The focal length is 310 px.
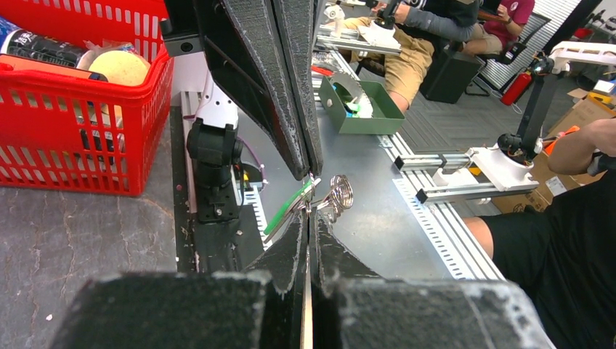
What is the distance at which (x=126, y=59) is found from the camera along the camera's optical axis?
0.508 m

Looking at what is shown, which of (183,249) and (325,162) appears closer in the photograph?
(183,249)

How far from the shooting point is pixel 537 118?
0.773 metres

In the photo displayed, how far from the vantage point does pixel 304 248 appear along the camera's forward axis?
0.100 meters

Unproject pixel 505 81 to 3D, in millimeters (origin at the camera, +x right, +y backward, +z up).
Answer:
(2289, -3706, 1113)

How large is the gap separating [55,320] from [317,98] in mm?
757

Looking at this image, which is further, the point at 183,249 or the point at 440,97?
the point at 440,97

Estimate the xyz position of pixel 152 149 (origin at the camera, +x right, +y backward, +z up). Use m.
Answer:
(-0.291, -0.568, 0.047)

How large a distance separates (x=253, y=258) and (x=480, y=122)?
3.165 metres

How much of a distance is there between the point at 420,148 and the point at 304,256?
2.467m

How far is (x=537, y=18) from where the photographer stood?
10.725 feet

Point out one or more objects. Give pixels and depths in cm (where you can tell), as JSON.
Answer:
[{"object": "red basket", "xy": [145, 94], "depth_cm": 38.2}, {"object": "green key", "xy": [285, 211]}]

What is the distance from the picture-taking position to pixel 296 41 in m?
0.120

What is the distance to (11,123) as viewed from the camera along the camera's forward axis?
392 mm

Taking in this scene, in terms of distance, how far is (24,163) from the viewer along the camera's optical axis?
1.476 ft

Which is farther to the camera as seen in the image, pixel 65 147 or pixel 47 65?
pixel 47 65

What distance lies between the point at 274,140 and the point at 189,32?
75 mm

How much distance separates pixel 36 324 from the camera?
1.259 ft
